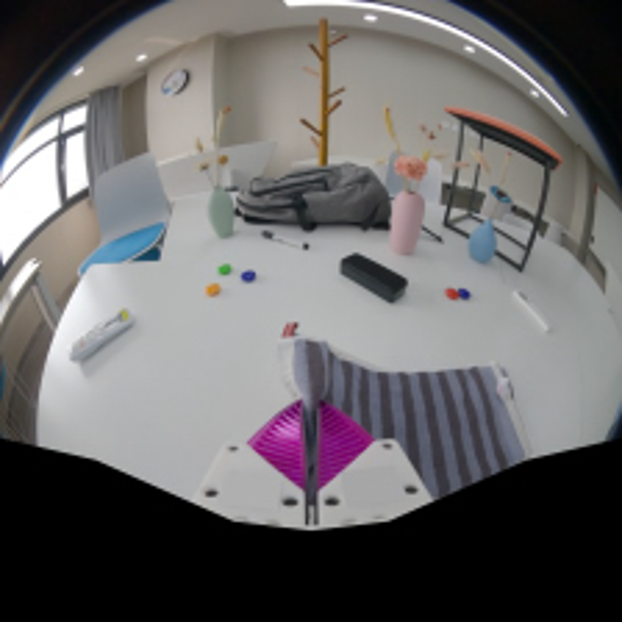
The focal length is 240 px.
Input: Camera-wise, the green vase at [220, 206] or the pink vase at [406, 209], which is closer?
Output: The pink vase.
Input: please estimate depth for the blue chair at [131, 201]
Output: 83.8 cm.
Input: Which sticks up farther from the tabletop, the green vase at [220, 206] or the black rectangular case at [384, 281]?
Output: The green vase.
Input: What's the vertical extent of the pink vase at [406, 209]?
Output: 14.0 cm.
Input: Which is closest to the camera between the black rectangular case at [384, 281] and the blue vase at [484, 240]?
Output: The black rectangular case.
